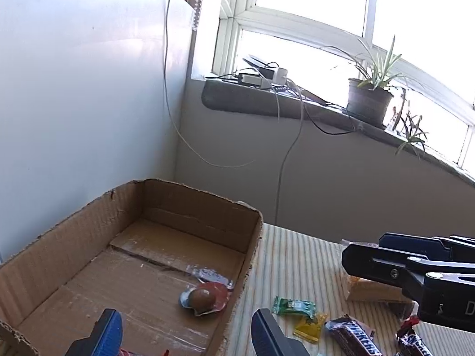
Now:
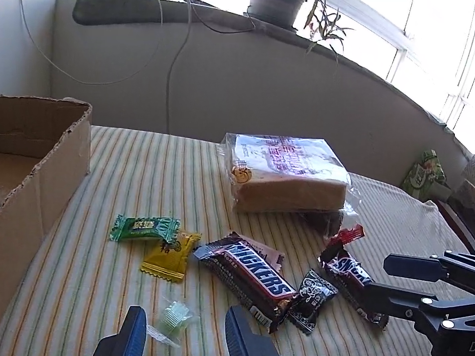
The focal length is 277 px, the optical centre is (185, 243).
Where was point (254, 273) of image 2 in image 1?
[360, 340]
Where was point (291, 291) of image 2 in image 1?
[379, 353]
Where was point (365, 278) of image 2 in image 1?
[424, 349]
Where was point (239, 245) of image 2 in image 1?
[351, 323]
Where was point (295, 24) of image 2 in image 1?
[384, 121]
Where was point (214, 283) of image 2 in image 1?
[334, 345]
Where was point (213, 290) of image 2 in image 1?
[333, 349]
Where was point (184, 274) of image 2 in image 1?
[318, 338]
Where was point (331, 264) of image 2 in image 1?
[403, 338]
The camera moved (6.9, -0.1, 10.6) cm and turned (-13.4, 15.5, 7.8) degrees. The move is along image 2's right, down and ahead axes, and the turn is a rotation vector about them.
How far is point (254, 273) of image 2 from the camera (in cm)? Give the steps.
Match in image 1: (360, 340)
Lens distortion: too large to triangulate
Depth by eye ≈ 16.6 cm
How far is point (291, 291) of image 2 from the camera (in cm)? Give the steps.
Match in image 1: (379, 353)
Lens distortion: too large to triangulate
Depth by eye ≈ 16.0 cm
